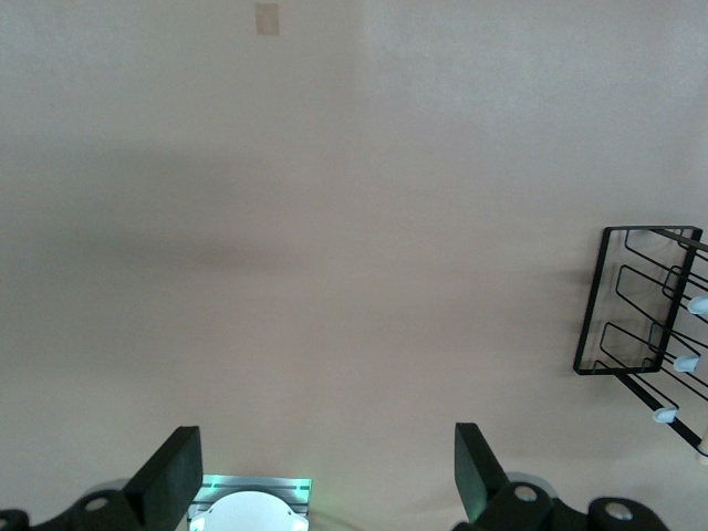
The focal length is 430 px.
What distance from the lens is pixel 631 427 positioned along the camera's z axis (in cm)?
69.2

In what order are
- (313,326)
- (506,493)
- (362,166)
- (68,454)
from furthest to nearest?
(68,454) → (313,326) → (362,166) → (506,493)

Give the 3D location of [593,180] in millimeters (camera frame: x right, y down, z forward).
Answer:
(298, -113, 538)

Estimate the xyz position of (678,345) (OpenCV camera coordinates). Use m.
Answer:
(0.482, 0.113, 0.637)

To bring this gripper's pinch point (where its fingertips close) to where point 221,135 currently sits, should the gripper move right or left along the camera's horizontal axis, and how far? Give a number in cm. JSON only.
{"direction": "left", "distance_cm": 14.5}

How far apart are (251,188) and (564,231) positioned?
40.4 centimetres

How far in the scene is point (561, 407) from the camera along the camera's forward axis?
0.666 m

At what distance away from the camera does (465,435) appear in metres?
0.138

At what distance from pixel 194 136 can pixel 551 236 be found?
0.460 m

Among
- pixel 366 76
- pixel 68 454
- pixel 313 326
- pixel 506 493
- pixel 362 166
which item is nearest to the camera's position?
pixel 506 493

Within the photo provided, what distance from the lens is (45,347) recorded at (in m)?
0.569

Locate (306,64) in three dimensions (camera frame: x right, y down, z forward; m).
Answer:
(-0.055, -0.226, 0.468)

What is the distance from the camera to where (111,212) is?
511 mm

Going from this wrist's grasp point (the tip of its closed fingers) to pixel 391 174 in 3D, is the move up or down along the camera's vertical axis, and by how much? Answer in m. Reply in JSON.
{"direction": "up", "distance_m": 0.178}

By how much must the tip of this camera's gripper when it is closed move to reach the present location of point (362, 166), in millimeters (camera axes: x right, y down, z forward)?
(16, -186, 348)

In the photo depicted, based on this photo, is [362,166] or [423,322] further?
[423,322]

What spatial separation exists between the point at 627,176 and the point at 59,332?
0.765m

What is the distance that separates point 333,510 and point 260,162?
57.3 centimetres

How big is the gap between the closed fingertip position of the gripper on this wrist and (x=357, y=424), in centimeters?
51.5

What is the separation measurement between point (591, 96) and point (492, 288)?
26.0cm

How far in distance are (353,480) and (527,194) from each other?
0.512m

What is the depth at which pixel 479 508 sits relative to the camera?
0.382 ft

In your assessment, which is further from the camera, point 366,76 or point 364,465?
point 364,465

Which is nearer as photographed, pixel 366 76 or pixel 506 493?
pixel 506 493

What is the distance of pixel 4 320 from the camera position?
21.70 inches

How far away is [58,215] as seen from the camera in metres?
0.508

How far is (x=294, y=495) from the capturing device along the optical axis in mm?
679
